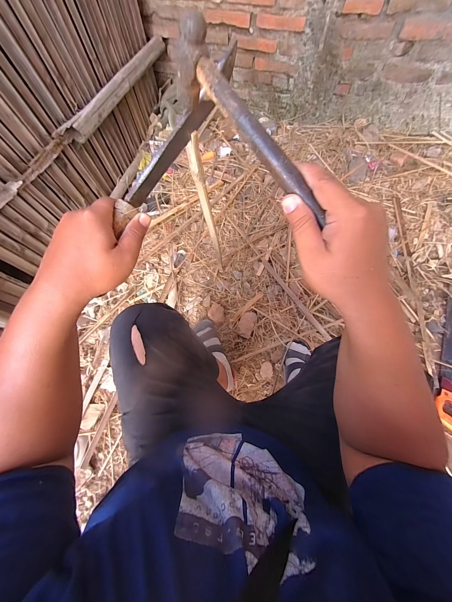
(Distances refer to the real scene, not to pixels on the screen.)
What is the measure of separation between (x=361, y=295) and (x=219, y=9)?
1475 mm

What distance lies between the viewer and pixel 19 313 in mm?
220

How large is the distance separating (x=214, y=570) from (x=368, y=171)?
1398 millimetres

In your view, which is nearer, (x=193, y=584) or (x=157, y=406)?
(x=193, y=584)

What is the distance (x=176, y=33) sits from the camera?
1087mm

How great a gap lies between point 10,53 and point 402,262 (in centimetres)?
141.4

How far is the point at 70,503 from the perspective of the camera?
0.26 meters

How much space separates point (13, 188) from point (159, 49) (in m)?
1.00

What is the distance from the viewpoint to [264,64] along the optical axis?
3.551 ft

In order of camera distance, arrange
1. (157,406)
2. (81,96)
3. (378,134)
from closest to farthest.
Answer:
(157,406) → (81,96) → (378,134)

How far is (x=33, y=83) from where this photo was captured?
2.239ft

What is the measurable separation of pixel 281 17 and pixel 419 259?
1145 mm

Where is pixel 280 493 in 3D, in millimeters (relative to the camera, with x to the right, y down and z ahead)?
(70, 246, 292)

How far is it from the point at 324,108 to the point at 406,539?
1.55 meters

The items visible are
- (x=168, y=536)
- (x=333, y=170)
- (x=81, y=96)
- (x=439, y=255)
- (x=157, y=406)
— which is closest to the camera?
(x=168, y=536)

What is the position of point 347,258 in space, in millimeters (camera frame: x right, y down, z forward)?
(104, -36, 194)

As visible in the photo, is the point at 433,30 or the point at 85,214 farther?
the point at 433,30

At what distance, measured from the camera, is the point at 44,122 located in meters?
0.73

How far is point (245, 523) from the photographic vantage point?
0.23 metres

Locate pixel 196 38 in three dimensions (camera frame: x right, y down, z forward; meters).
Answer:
(-0.024, -0.212, 0.184)

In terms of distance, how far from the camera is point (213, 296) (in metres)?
0.91

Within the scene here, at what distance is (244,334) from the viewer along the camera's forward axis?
83.8cm

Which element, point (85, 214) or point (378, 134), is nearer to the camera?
point (85, 214)
